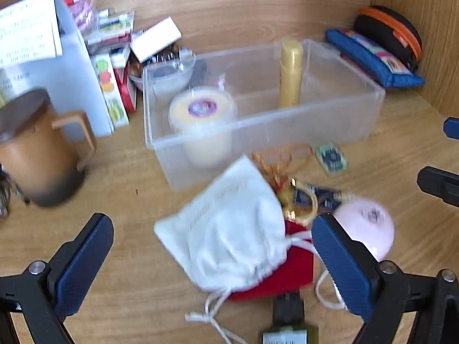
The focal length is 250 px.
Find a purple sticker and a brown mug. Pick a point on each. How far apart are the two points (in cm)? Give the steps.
Purple sticker: at (201, 108), depth ≈ 24.0 cm
Brown mug: at (25, 134), depth ≈ 17.6 cm
Gap across the image ≈ 16.1 cm
Depth gap = 24.0 - 17.6 = 6.4 cm
Distance = sqrt(gap across the image^2 + depth gap^2) = sqrt(16.1^2 + 6.4^2) = 17.3 cm
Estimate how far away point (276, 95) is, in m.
0.36
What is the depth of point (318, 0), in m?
0.39
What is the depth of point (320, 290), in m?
0.16
